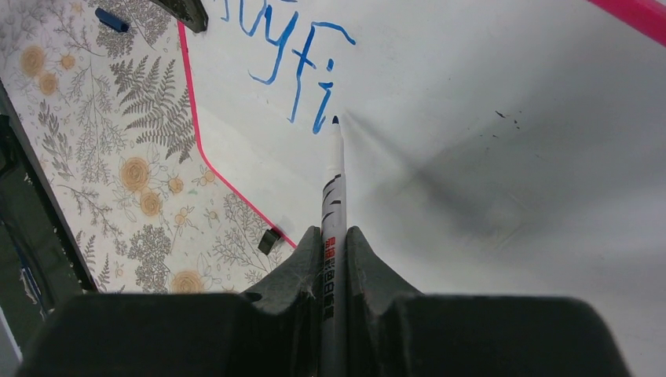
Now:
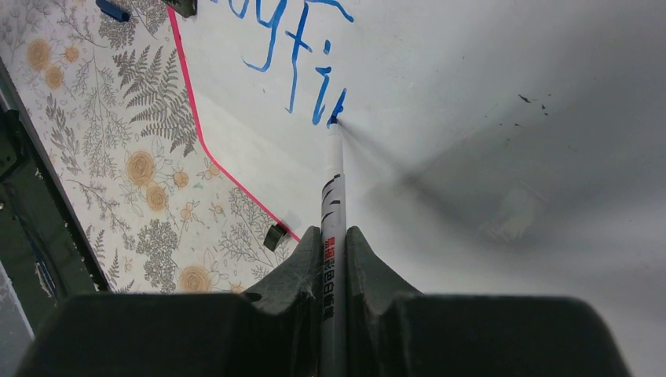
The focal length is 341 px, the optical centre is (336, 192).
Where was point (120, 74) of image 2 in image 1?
[117, 82]
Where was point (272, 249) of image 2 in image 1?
[266, 253]
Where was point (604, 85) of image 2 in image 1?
[562, 103]
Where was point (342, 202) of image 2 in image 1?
[342, 202]
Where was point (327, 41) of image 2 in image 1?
[330, 59]
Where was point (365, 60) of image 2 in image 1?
[365, 77]
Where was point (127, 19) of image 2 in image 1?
[126, 29]
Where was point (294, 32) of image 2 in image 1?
[300, 51]
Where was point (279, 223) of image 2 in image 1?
[273, 228]
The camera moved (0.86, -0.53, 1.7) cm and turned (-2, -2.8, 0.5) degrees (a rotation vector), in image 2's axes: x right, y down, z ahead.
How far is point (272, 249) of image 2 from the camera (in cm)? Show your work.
In image 1: (266, 253)
Lens distortion: small
Without the rotation = (266, 253) rotated by (2, 2.8, -0.5) degrees = (284, 241)
Disparity in x = 284 - 272 = 12 px
Pixels from centre = 284 - 336 = -52 px
Depth = (focal length * move right - pixels from centre * move ahead) / disparity = (341 * 0.86 - (-52) * 1.7) / 12 = (293.26 - (-88.4)) / 12 = 381.66 / 12 = 31.8 cm
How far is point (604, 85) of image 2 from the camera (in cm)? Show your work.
In image 1: (562, 103)
Lens distortion: small
Without the rotation = (562, 103) rotated by (2, 2.8, -0.5) degrees = (588, 85)
Disparity in x = 588 - 604 = -16 px
Pixels from centre = 588 - 336 = 252 px
Depth = (focal length * move right - pixels from centre * move ahead) / disparity = (341 * 0.86 - 252 * 1.7) / (-16) = (293.26 - 428.4) / (-16) = -135.14 / (-16) = 8.4 cm
